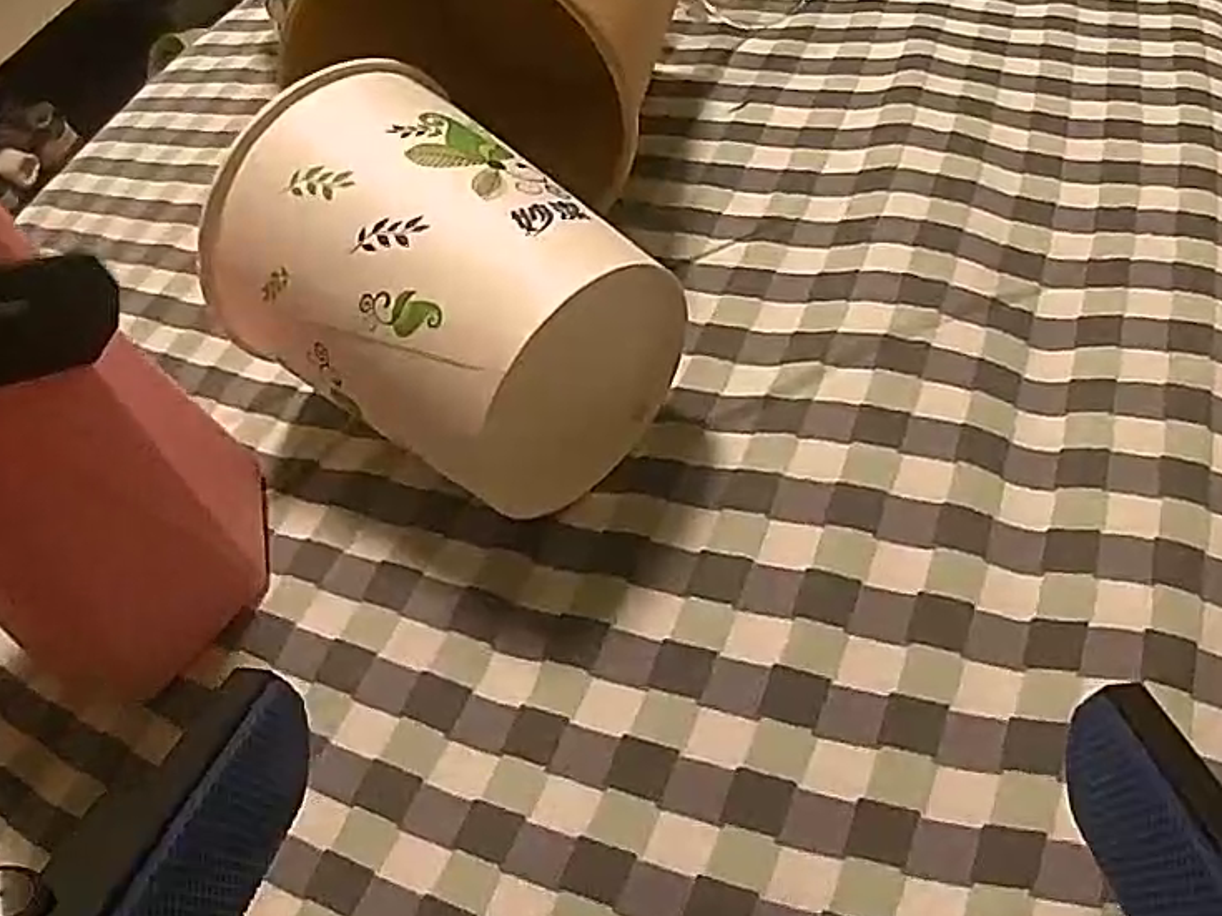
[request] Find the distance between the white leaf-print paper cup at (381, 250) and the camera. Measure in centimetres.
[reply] 16.6
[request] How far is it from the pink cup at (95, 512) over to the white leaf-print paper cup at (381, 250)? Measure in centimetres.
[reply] 6.8
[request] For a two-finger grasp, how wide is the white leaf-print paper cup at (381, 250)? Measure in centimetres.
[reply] 5.4
